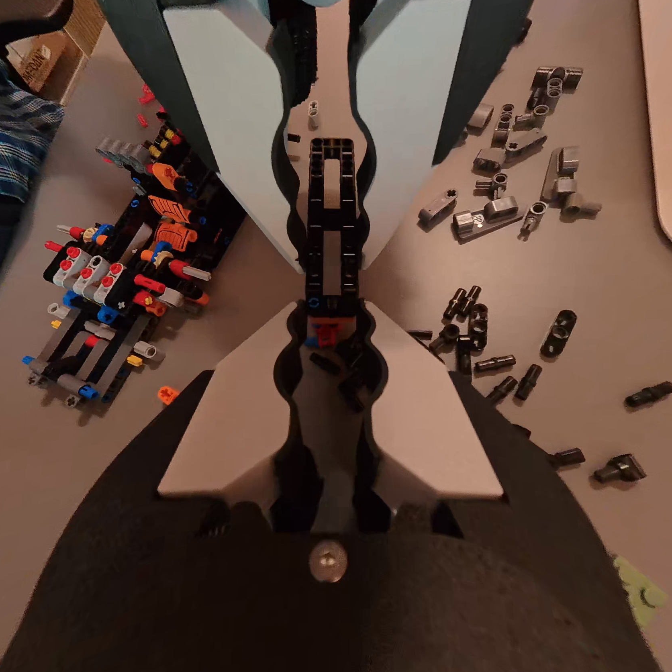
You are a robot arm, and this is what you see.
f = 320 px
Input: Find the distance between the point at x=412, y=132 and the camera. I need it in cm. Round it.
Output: About 9 centimeters.
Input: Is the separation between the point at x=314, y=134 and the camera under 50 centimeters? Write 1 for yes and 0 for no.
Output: 1
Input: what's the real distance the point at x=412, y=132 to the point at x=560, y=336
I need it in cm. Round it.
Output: About 11 centimeters.
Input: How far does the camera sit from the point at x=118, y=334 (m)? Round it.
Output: About 0.19 meters.
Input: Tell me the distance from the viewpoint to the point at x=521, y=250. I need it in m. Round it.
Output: About 0.17 meters.
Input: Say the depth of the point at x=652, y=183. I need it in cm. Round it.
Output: About 16 centimeters.
